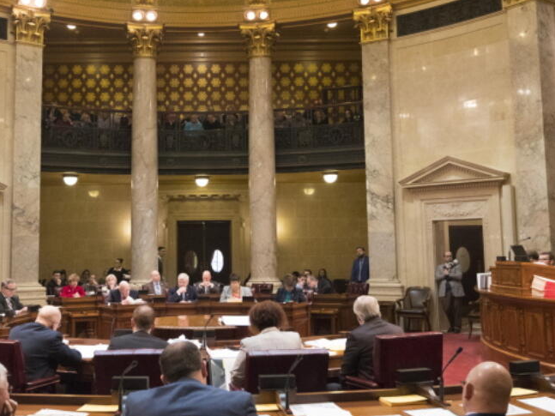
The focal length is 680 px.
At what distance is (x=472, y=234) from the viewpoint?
53.3 ft

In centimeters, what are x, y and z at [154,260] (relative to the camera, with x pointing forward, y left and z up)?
(1534, 281, -120)

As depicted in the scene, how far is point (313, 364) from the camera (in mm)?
4997

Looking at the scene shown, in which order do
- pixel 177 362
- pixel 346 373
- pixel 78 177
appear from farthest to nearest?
pixel 78 177 > pixel 346 373 > pixel 177 362

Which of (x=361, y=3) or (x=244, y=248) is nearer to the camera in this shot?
(x=361, y=3)

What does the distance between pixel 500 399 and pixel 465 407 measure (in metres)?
0.19

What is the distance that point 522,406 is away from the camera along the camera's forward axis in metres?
4.05

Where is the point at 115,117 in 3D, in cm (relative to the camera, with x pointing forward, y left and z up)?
(1799, 440, 247)

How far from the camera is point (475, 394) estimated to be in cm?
289

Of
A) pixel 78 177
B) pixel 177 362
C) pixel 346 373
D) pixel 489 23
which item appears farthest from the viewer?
pixel 78 177

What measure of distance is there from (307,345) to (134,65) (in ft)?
35.9

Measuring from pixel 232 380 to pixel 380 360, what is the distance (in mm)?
1206

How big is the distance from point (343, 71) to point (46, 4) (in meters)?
8.61

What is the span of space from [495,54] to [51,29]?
10.6 metres

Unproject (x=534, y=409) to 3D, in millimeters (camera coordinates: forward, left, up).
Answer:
(3988, -1415, -1116)

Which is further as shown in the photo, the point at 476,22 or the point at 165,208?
the point at 165,208

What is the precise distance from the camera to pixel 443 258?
14999 millimetres

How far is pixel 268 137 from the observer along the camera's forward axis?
1598 centimetres

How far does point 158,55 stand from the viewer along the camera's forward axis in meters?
18.5

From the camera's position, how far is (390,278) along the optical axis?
49.4 ft

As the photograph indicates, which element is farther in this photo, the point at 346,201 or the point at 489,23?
the point at 346,201

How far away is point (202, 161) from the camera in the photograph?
16.8 meters

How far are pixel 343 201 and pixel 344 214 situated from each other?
14.7 inches
